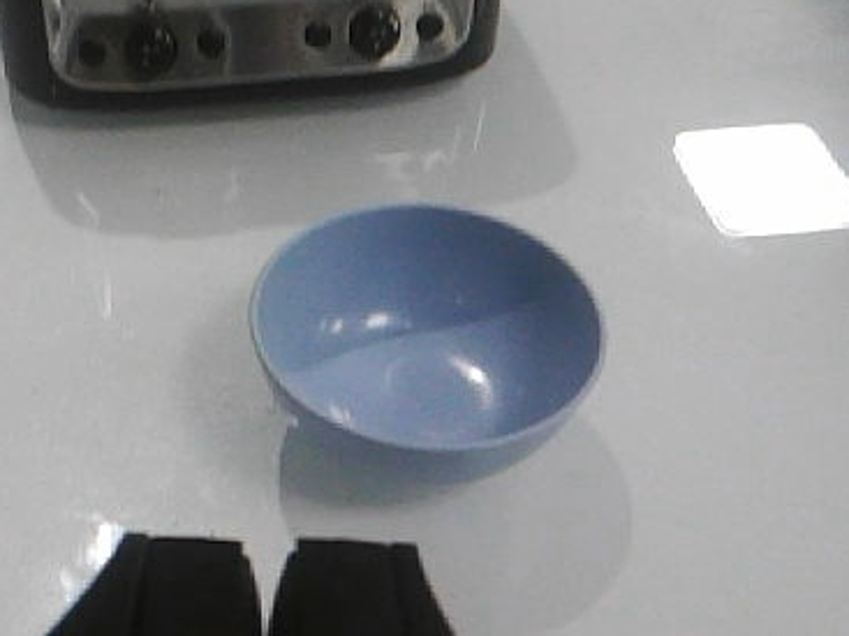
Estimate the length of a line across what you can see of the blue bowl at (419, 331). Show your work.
Actual span ≈ 12.9 cm
Edge pixels: (253, 304), (598, 360)
Apparent span = √((598 - 253)² + (360 - 304)²) = 350 px
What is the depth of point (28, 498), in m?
0.432
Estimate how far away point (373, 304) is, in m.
0.475
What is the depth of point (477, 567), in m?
0.410
